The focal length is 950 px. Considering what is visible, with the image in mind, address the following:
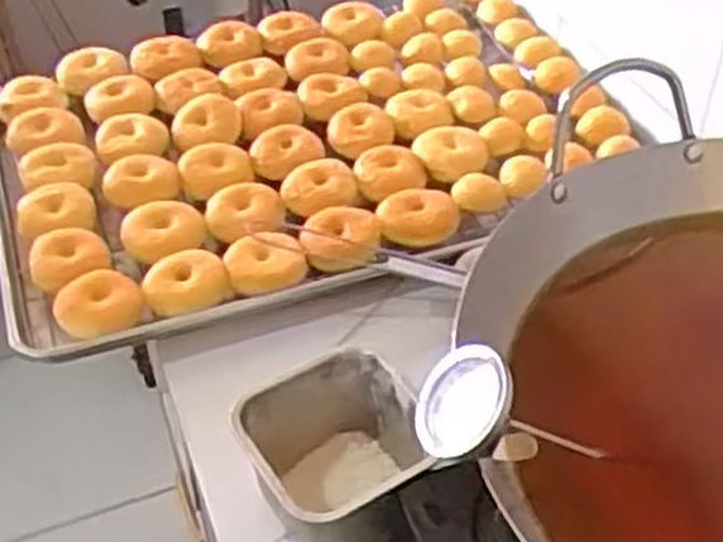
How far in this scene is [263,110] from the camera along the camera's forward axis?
0.955 meters

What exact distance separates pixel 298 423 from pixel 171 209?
0.868 feet

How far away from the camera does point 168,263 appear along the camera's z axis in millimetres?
802

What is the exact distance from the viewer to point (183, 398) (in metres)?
0.792

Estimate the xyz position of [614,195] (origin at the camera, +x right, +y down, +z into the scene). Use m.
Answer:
(0.159, -0.048, 0.588)

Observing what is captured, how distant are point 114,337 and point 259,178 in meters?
0.224

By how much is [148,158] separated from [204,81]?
0.139m

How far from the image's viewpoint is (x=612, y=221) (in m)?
0.597

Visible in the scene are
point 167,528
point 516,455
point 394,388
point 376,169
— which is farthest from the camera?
point 167,528

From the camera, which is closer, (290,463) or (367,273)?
(290,463)

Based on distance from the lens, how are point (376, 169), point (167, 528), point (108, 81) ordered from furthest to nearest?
1. point (167, 528)
2. point (108, 81)
3. point (376, 169)

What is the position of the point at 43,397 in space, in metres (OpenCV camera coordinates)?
(-0.526, 0.209, 1.587)

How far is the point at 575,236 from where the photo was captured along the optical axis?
0.589 metres

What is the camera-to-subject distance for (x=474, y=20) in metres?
1.103

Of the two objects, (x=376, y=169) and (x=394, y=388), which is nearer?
(x=394, y=388)

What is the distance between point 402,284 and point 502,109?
23.2 cm

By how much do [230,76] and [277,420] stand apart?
477 millimetres

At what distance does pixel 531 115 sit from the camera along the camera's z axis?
93.3 centimetres

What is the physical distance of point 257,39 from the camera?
1060 mm

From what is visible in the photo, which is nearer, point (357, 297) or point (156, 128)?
point (357, 297)

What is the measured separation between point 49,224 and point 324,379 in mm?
323

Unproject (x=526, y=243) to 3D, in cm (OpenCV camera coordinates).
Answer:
(10.4, -1.8, 59.2)

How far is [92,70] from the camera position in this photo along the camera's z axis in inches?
40.06
